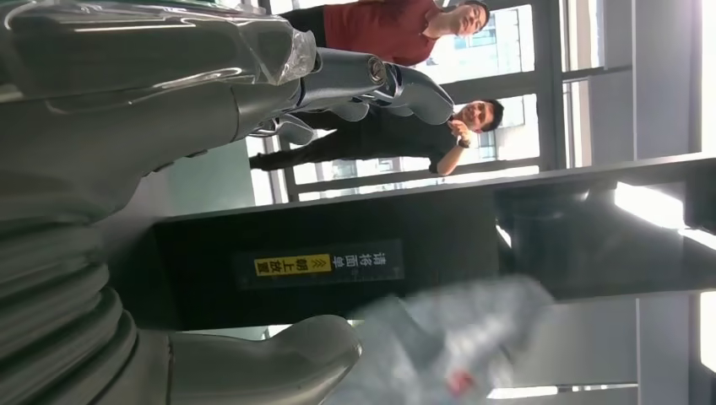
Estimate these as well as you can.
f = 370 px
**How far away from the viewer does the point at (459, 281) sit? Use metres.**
0.392

